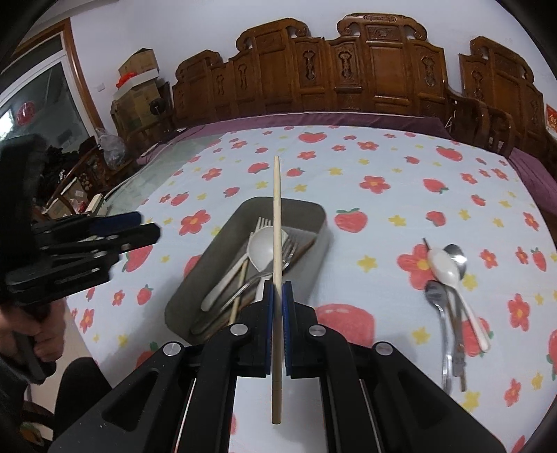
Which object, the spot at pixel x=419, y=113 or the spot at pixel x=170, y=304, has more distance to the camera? the spot at pixel x=419, y=113
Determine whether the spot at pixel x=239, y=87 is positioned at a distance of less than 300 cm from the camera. yes
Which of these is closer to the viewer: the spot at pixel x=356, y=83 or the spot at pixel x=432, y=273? the spot at pixel x=432, y=273
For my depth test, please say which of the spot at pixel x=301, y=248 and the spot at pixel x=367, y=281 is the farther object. the spot at pixel x=301, y=248
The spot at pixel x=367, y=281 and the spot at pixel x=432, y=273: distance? around 8.9 cm
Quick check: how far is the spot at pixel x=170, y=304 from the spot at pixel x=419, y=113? around 131.4 cm
